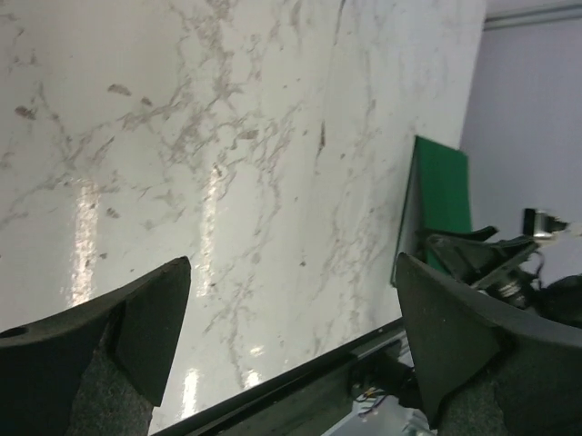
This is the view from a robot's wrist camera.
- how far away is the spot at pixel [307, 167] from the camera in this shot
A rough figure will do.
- The camera is 0.43 m from the spot at pixel [307, 167].
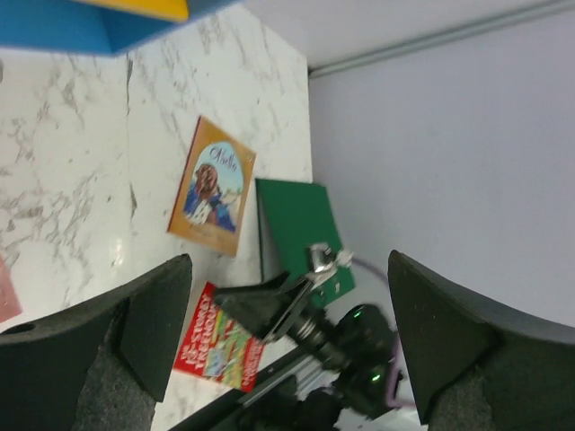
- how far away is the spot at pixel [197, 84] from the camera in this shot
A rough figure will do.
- The camera is 0.56 m from the spot at pixel [197, 84].
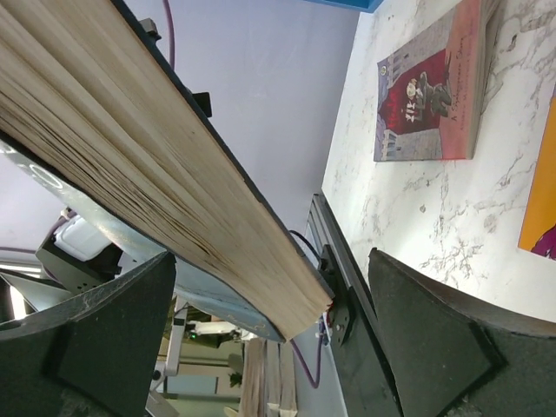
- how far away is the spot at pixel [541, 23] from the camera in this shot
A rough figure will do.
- The camera is 0.22 m from the spot at pixel [541, 23].
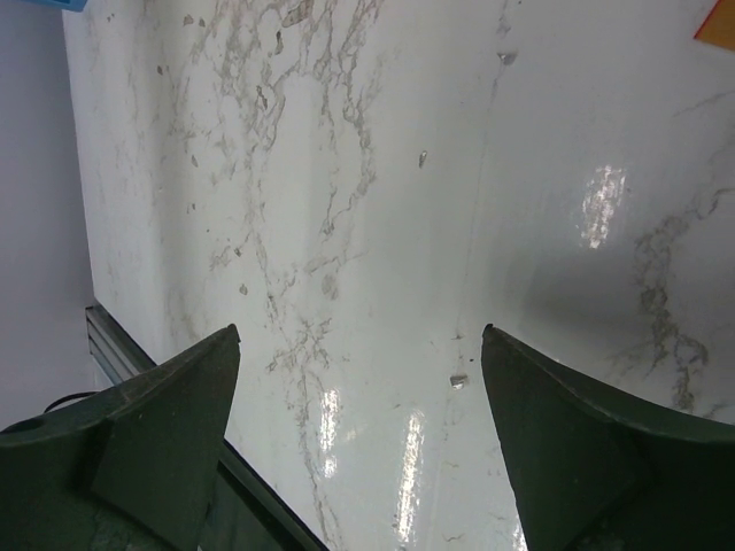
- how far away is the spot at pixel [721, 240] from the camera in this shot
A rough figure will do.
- The camera is 0.11 m from the spot at pixel [721, 240].
